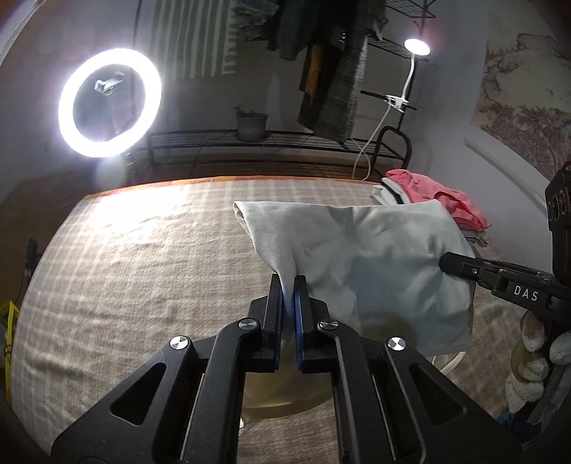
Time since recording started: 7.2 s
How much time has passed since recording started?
7.2 s

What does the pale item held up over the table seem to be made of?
It seems to be made of soft fabric.

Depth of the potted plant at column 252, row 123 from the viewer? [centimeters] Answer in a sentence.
In camera coordinates, the potted plant at column 252, row 123 has a depth of 93.2 cm.

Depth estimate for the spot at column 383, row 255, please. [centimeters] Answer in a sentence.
By my estimate, the spot at column 383, row 255 is 17.6 cm from the camera.

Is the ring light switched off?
No, the ring light is glowing brightly.

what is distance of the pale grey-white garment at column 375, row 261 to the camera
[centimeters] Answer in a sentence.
From where the picture was taken, the pale grey-white garment at column 375, row 261 is about 17.3 cm away.

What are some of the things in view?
Ring light, pale cloth, checked table covering, hanging clothes, lamp, robot gripper

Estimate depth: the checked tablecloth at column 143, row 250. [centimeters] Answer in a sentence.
The distance from the camera to the checked tablecloth at column 143, row 250 is 30.6 cm.

